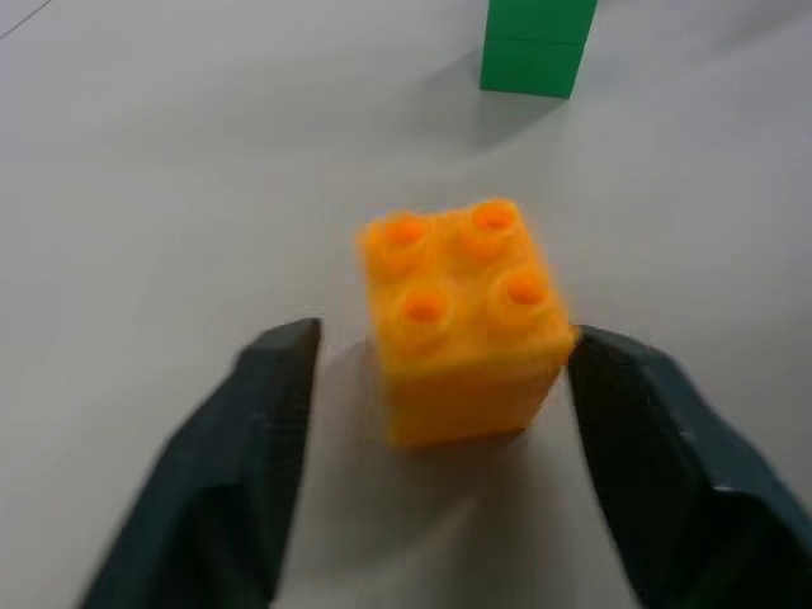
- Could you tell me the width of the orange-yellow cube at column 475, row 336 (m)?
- 0.032 m
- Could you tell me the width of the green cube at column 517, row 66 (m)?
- 0.017 m
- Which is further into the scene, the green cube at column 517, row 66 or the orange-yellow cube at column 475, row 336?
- The green cube is further.
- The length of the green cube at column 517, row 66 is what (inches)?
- 1.2 in.
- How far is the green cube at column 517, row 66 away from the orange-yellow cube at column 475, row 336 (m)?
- About 0.124 m, straight-line.
